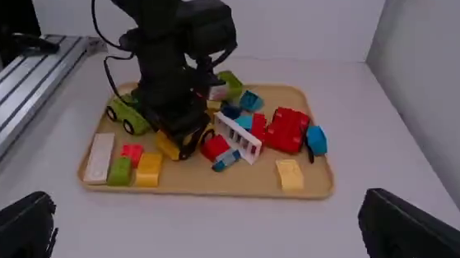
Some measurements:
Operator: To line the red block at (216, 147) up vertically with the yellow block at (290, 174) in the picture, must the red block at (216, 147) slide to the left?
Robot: No.
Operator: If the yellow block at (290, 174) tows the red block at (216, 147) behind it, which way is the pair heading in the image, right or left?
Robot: Right.
